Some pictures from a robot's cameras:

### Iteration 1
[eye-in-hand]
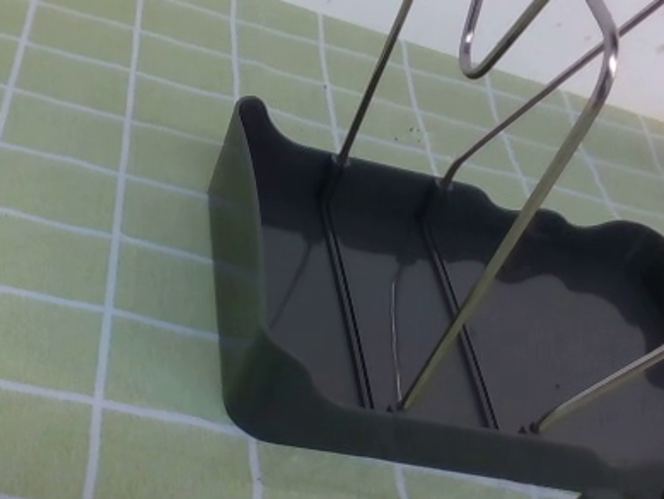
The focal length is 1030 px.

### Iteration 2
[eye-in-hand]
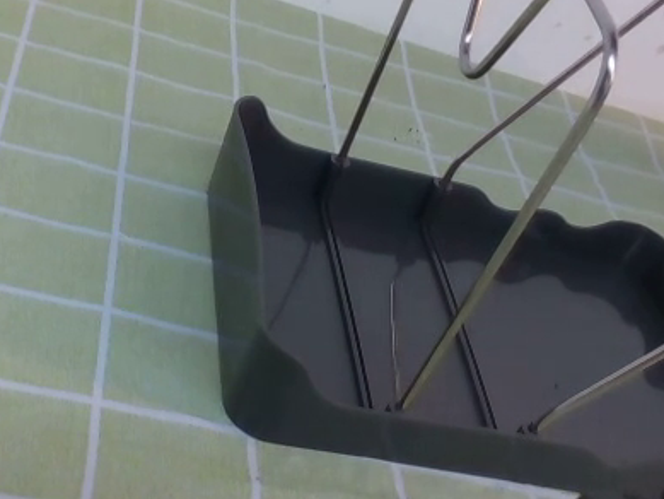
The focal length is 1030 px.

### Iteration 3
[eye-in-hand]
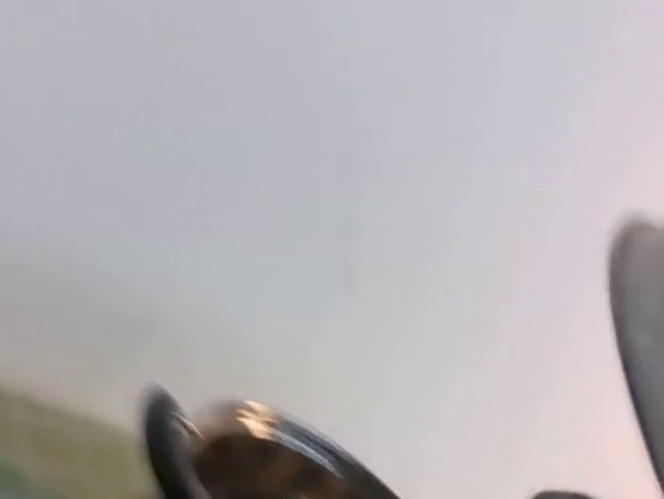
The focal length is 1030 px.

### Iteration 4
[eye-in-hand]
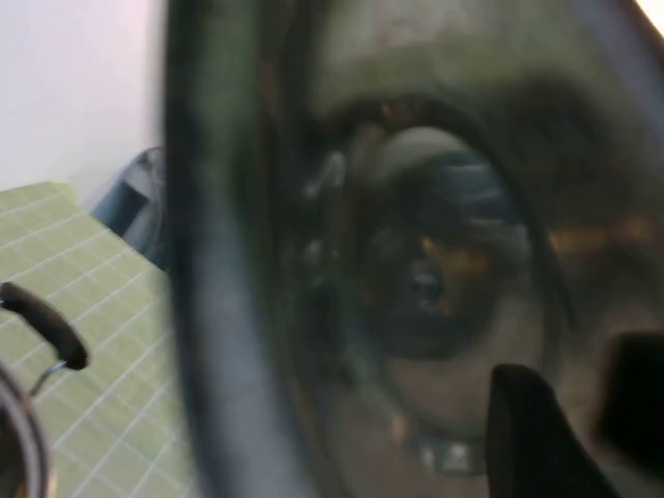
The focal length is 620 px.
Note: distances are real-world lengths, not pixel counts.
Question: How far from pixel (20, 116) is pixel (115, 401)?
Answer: ~30 cm

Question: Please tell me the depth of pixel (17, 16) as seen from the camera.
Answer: ~55 cm

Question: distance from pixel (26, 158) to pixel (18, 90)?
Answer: ~10 cm

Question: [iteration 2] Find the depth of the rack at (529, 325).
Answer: ~41 cm

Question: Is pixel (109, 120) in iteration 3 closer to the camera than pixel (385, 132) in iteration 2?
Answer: no

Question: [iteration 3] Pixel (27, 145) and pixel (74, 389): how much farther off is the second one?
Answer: ~12 cm

